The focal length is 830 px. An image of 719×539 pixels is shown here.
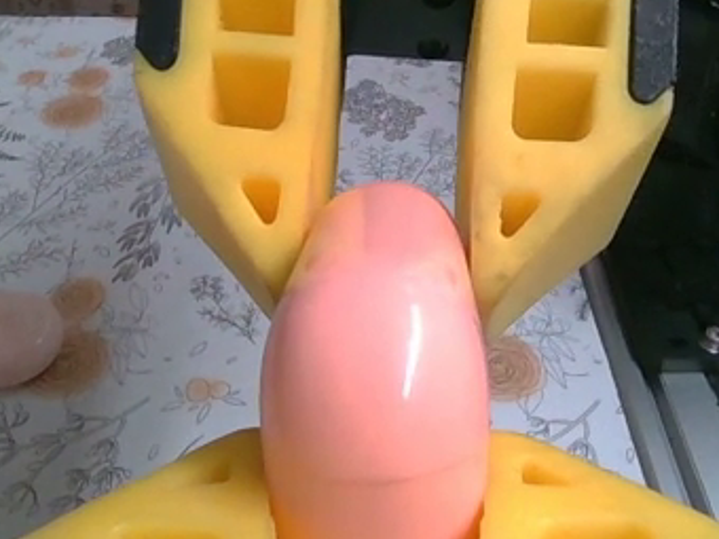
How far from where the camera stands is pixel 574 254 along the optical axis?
4.36 inches

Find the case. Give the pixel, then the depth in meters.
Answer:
[377,432], 0.069 meters

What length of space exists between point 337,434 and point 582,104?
6.2 cm

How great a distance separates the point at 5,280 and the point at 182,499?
15.24 inches

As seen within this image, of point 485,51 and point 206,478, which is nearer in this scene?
point 206,478

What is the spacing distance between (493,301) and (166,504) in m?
0.04

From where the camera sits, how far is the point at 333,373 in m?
0.07

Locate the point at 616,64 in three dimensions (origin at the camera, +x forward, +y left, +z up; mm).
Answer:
(105, -33, 27)

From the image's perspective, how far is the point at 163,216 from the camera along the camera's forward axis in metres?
0.47

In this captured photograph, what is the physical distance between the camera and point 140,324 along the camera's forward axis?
0.41 meters

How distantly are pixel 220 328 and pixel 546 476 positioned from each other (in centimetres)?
33.6

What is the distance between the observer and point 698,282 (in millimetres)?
417

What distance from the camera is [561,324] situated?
1.358ft

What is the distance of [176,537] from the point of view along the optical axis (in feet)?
0.24

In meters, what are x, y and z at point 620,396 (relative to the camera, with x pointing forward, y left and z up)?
(0.385, -0.120, -0.057)

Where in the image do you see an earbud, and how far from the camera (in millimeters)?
(7,337), 377 millimeters

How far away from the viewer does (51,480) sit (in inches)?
13.63

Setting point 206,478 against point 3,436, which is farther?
point 3,436
